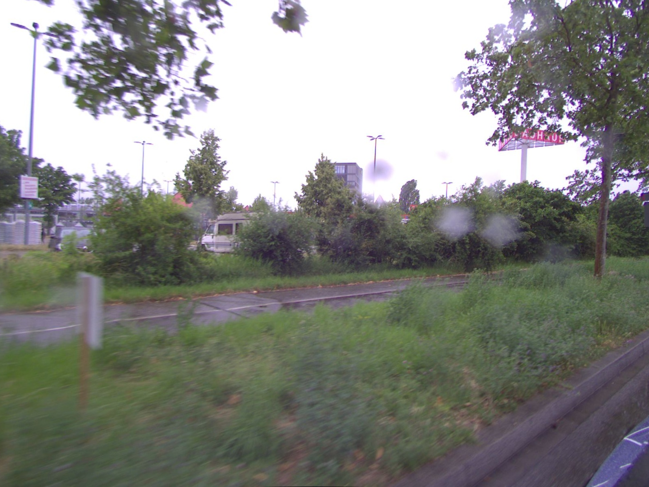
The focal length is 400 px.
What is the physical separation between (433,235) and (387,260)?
3.58m

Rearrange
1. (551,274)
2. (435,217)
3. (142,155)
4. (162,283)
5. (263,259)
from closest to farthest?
1. (162,283)
2. (551,274)
3. (263,259)
4. (435,217)
5. (142,155)

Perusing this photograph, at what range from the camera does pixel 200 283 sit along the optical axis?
10.2 m

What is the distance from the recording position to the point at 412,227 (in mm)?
19598

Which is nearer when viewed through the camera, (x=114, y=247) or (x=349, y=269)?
(x=114, y=247)

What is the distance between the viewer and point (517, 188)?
26.3 meters

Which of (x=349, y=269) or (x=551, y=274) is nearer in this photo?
(x=551, y=274)

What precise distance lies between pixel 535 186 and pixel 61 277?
2644 cm

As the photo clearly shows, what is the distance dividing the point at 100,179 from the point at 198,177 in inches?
386

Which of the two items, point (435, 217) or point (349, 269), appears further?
point (435, 217)

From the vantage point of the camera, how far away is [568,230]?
2565cm

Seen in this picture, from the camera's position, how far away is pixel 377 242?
16.7m

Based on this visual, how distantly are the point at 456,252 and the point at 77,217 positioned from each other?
1494 cm

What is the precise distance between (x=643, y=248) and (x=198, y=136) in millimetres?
50503

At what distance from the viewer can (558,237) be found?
24394 mm

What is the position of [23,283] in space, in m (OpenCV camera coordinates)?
(-6.44, 0.82, 8.44)

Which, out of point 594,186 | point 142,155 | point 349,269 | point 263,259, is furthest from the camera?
point 142,155

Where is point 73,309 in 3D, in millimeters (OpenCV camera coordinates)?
(-4981, 1250, 7869)

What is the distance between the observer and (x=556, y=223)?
2543cm

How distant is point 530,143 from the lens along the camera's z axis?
74.3m

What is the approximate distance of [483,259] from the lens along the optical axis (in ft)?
62.9

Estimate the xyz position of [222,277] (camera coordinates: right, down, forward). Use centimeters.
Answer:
(-289, 92, 1137)

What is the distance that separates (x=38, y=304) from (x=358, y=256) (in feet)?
32.7
